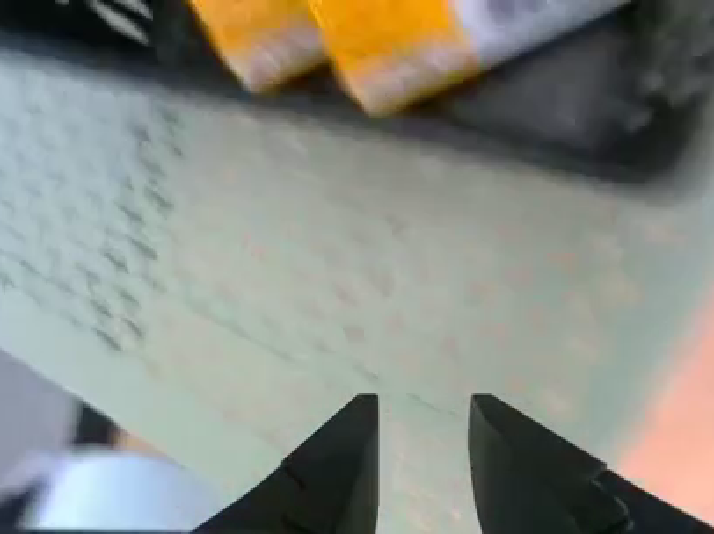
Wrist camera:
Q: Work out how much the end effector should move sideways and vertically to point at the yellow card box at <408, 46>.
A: Left 1 millimeter, then up 70 millimeters.
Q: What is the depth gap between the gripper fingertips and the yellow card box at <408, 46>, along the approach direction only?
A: 47 millimeters.
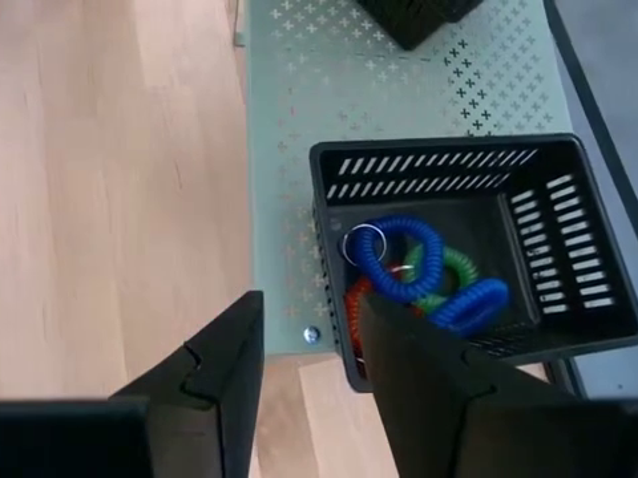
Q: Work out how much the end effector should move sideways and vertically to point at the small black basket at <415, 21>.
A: Right 80 millimeters, then up 89 millimeters.
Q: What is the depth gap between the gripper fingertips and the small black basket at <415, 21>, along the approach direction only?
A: 216 millimeters.
